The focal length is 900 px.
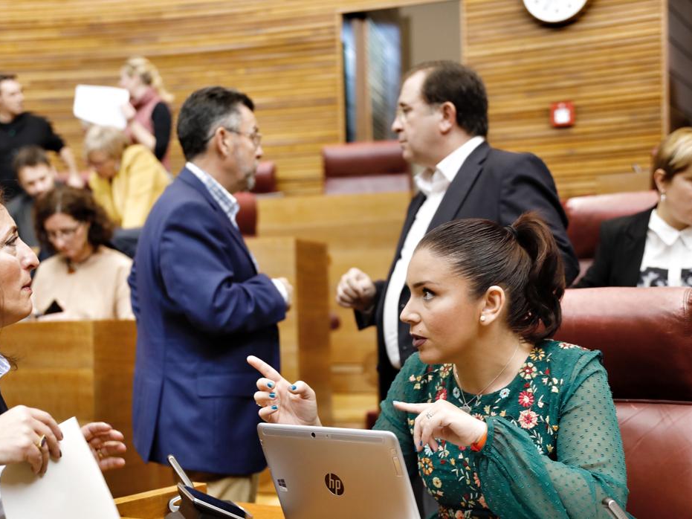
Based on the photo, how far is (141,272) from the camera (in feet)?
6.81

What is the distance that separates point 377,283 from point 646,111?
349cm

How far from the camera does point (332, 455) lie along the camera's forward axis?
117 cm

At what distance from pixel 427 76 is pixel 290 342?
1165mm

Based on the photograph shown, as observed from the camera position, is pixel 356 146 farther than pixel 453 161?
Yes

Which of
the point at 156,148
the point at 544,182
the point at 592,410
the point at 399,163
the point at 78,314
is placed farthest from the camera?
the point at 399,163

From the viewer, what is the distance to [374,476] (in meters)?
1.14

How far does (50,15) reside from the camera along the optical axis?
6.28m

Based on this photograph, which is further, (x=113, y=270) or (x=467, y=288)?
(x=113, y=270)

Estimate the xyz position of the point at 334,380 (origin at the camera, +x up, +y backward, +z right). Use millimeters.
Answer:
(-571, -4282, -53)

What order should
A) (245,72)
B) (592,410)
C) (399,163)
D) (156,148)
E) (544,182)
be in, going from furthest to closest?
1. (245,72)
2. (399,163)
3. (156,148)
4. (544,182)
5. (592,410)

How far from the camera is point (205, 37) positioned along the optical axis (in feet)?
20.0

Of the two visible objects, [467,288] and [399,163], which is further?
[399,163]

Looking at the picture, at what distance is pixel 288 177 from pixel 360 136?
0.56m

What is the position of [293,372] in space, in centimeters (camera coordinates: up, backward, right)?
(-37, -298, -17)

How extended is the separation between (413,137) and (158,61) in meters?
4.42

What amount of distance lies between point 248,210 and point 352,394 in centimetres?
106

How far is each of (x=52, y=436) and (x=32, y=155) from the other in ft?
9.94

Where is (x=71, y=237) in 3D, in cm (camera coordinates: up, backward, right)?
(7, -285, -87)

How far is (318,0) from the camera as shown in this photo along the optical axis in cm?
588

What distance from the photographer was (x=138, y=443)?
80.8 inches

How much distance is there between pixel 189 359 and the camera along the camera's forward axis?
2.00 meters

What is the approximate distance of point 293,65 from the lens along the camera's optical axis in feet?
19.7
